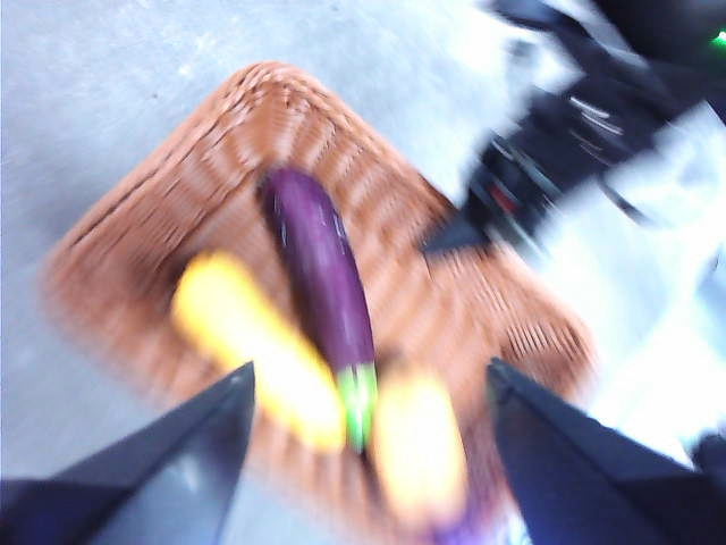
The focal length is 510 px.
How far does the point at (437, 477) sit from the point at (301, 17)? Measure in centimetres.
45.1
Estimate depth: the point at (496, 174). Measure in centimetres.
28.6
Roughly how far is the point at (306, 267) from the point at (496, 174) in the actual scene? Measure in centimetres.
13.3
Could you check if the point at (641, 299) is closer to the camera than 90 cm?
Yes.
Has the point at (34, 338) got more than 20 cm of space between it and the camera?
Yes.
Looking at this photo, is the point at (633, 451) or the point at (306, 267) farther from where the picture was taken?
point at (306, 267)
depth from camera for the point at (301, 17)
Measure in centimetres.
52.5
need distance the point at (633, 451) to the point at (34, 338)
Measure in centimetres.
39.5
